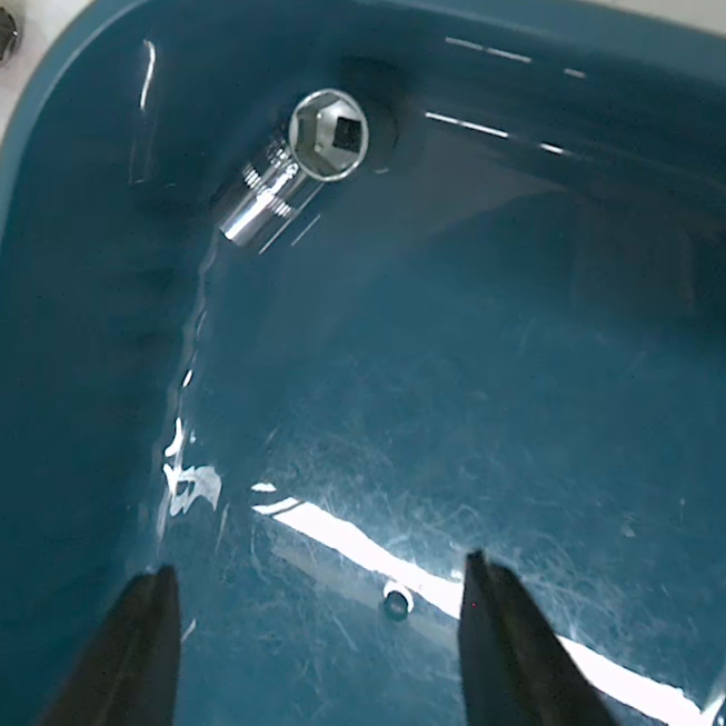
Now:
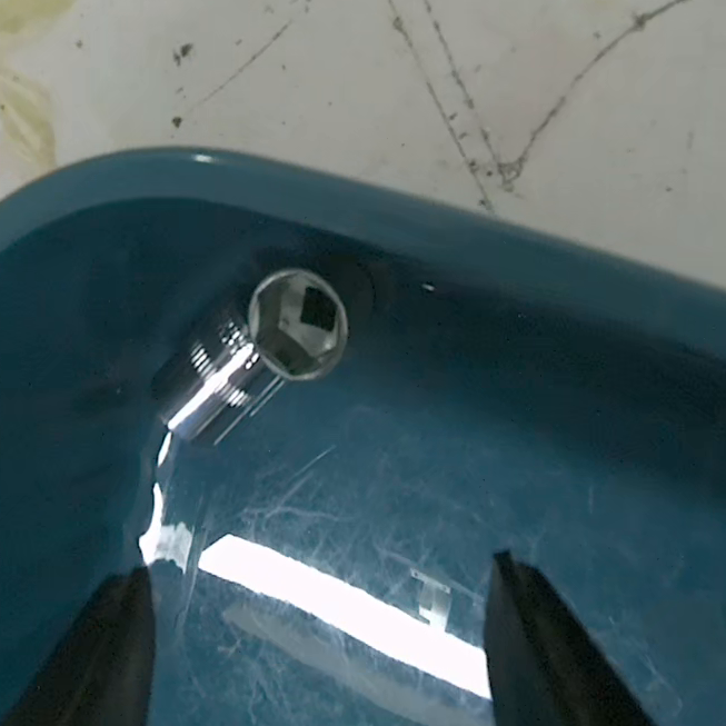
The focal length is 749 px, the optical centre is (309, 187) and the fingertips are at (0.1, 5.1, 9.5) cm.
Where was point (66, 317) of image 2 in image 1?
[142, 124]
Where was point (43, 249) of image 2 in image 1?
[127, 44]
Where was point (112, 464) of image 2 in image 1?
[176, 276]
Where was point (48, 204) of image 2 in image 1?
out of view
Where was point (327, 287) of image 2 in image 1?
[355, 113]
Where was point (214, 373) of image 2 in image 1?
[263, 188]
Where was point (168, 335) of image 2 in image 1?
[222, 166]
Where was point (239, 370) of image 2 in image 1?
[285, 185]
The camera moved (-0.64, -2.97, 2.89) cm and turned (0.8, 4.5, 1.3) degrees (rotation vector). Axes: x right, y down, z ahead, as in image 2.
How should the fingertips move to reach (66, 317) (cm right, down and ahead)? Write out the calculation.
Match in image 1: (142, 124)
Lens distortion: small, but non-square pixels can throw off triangulation
Estimated depth: about 12.2 cm
Right of the camera = (x - centre x) * depth / focal length = (66 - 309) * 12.2 / 749 = -4.0 cm
Down from the camera = (y - centre y) * depth / focal length = (317 - 187) * 12.2 / 749 = 2.1 cm
From the fingertips = (right, down, depth) - fingertips = (-4.0, 2.1, 12.2) - (0.1, 5.1, 9.5) = (-4.1, -3.0, 2.7) cm
If I closed now, would that point be between the fingertips? no
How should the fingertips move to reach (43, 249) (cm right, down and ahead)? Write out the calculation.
Match in image 1: (127, 44)
Lens distortion: small, but non-square pixels can throw off triangulation
Estimated depth: about 10.0 cm
Right of the camera = (x - centre x) * depth / focal length = (43 - 309) * 10.0 / 749 = -3.6 cm
Down from the camera = (y - centre y) * depth / focal length = (249 - 187) * 10.0 / 749 = 0.8 cm
From the fingertips = (right, down, depth) - fingertips = (-3.6, 0.8, 10.0) - (0.1, 5.1, 9.5) = (-3.7, -4.3, 0.5) cm
If I closed now, would that point be between the fingertips? no
